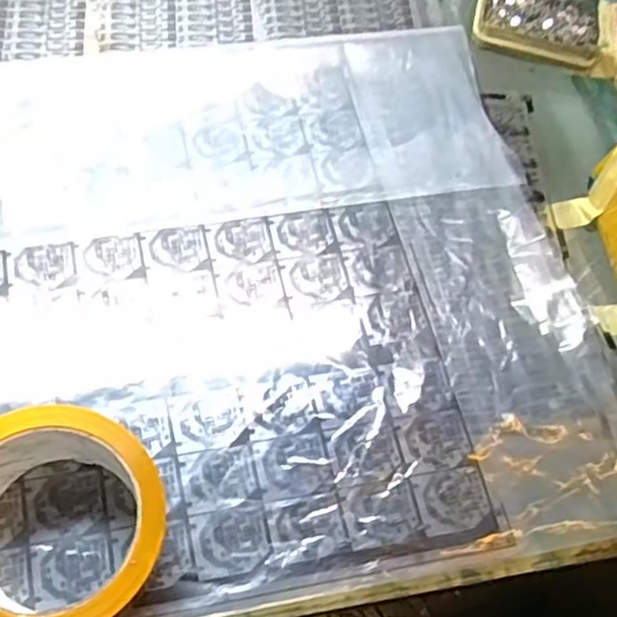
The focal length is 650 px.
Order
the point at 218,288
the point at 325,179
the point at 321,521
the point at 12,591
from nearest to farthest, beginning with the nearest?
the point at 12,591, the point at 321,521, the point at 218,288, the point at 325,179

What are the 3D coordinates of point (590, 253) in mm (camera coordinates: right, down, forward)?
(176, -32, 451)

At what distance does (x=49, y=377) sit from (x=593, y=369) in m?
0.305

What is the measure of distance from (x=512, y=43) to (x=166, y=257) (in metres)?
0.308

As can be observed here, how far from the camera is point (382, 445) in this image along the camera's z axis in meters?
0.353

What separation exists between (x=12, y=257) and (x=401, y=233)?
236 millimetres

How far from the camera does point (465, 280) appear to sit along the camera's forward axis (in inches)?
16.32

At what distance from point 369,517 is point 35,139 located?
0.304 metres

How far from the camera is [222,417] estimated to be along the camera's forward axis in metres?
0.342

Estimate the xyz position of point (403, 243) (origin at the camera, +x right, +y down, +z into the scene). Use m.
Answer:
(0.056, -0.038, 0.420)

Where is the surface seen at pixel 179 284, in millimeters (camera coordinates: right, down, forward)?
(-76, -13, 374)

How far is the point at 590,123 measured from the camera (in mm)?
736

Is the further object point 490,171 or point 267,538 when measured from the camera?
point 490,171

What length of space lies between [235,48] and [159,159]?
0.381ft

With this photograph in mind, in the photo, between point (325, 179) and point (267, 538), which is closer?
point (267, 538)

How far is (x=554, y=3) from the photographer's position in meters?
0.549

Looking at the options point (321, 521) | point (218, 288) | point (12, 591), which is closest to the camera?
point (12, 591)

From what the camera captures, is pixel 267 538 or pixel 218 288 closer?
pixel 267 538

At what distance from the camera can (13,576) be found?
11.24 inches

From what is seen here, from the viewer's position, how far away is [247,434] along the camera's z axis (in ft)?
1.118

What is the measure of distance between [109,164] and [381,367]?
209 mm

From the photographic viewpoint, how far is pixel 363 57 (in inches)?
19.19

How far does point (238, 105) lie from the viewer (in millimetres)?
449
